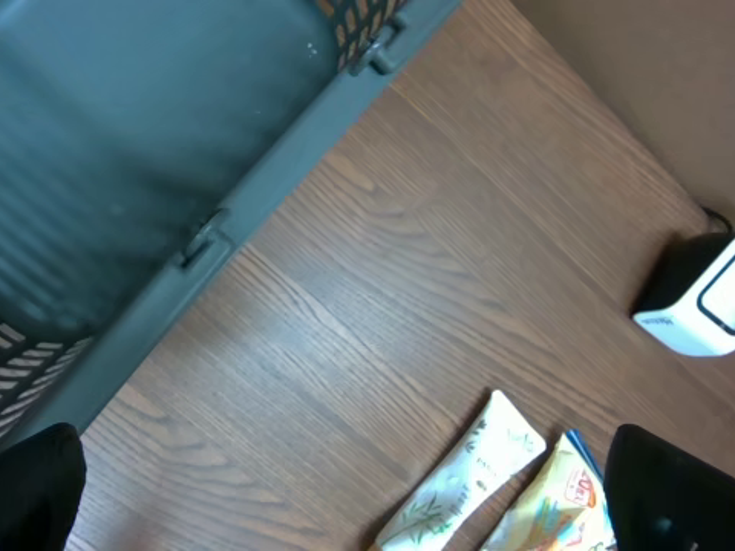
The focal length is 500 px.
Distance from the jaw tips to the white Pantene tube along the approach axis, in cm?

about 29.1 cm

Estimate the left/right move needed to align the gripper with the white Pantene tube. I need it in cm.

15.9 cm to the right

